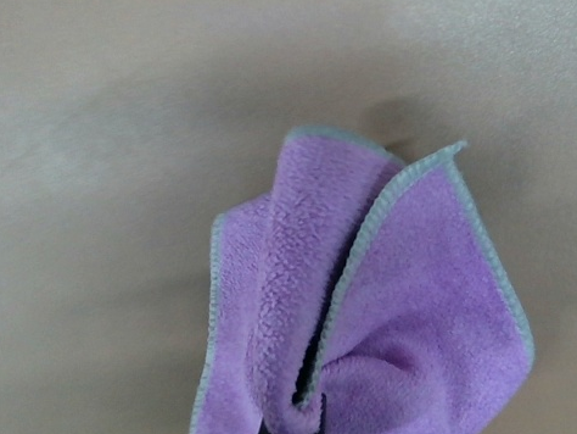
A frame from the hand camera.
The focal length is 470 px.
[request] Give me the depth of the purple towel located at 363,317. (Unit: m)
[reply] approximately 0.156 metres
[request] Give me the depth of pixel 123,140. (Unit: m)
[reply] approximately 0.221 metres
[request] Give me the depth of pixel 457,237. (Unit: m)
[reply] approximately 0.162 metres
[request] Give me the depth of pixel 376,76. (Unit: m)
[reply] approximately 0.185 metres
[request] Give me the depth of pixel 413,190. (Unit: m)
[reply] approximately 0.155 metres
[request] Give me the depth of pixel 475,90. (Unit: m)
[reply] approximately 0.178 metres
